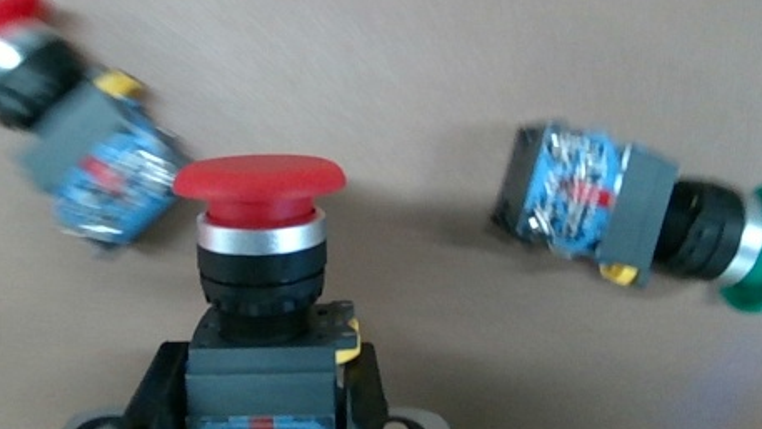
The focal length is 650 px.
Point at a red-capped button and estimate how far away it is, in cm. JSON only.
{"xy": [260, 191], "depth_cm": 13.2}
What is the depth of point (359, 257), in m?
0.206
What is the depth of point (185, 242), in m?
0.207
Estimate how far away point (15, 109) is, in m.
0.180
